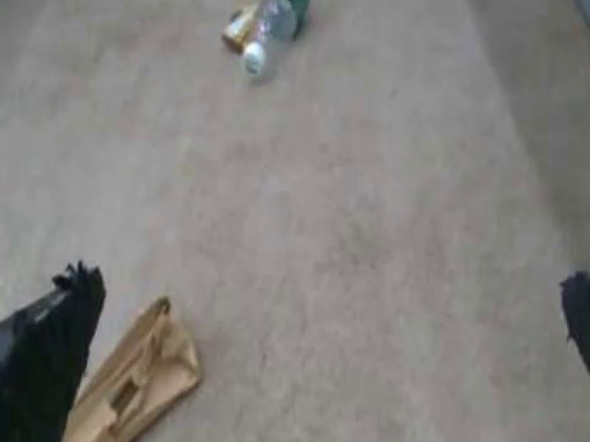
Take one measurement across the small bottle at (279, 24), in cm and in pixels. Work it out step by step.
True span ≈ 6.6 cm
Edges: (255, 11), (296, 34)
Span in pixels = √((296 - 255)² + (34 - 11)²) = 47 px
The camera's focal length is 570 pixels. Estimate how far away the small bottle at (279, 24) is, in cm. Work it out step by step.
Distance from the camera = focal length · true span / span in pixels = 570 · 6.6 / 47 = 80.0 cm
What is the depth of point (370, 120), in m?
0.69
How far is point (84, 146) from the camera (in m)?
0.82
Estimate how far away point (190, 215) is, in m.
0.67
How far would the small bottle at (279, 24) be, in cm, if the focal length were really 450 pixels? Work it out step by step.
Distance from the camera = focal length · true span / span in pixels = 450 · 6.6 / 47 = 63.2 cm
